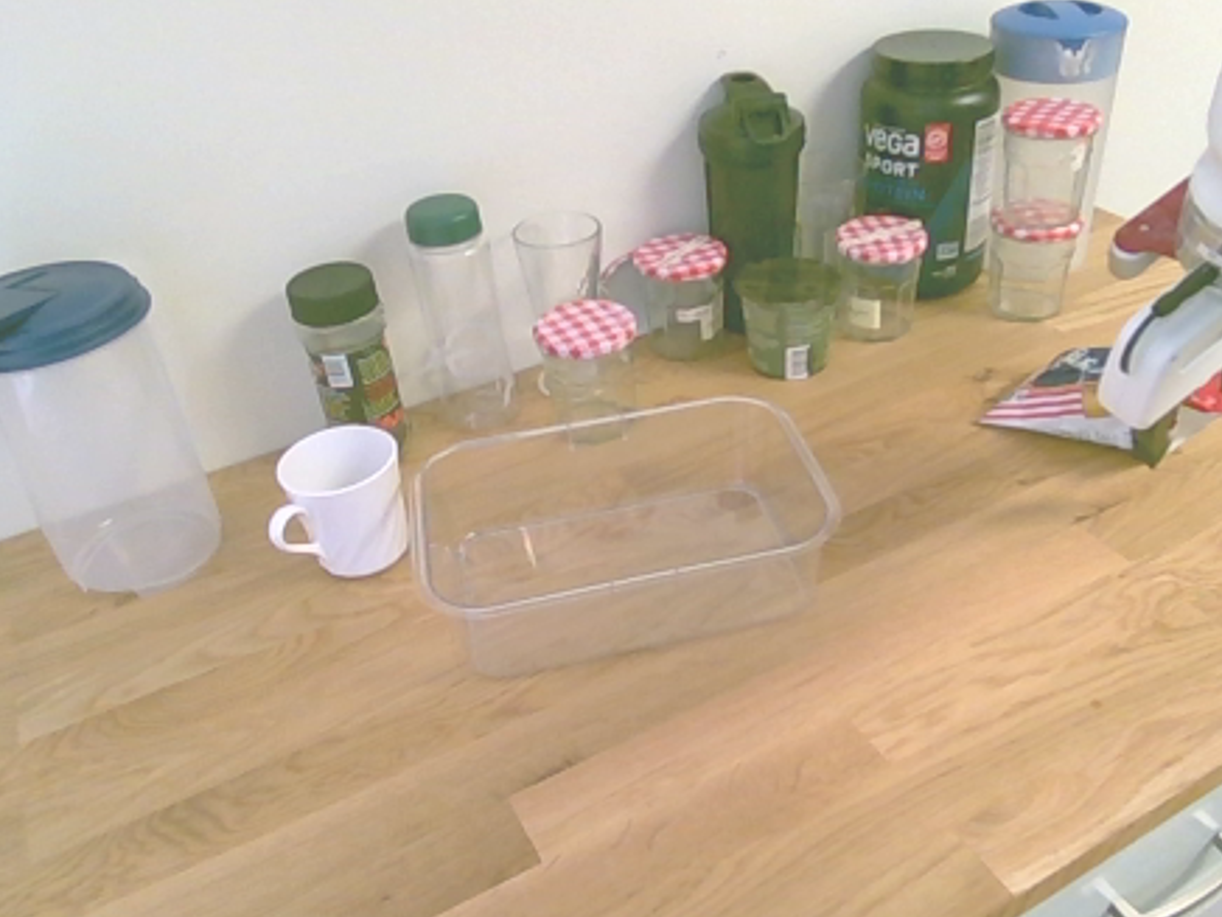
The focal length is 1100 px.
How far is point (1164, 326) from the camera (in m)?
0.621
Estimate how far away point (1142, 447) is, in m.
0.758
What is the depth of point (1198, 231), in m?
0.608
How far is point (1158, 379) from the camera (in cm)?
63.5
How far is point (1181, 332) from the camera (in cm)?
61.7
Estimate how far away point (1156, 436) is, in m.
0.728
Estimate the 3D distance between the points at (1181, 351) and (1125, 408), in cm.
4.7
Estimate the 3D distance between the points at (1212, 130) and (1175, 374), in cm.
14.4
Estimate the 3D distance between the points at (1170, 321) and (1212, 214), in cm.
6.2
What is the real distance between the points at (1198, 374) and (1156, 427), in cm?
5.9
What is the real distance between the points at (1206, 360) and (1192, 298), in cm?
5.4
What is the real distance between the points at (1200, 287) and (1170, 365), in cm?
4.6
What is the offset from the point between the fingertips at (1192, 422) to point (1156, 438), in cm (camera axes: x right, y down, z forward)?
-4.8, 1.4, -5.0
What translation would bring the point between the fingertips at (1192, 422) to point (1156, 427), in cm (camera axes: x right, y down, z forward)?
-5.3, 0.7, -6.1
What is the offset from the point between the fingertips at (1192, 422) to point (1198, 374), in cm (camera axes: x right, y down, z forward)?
-5.0, -2.2, -11.2
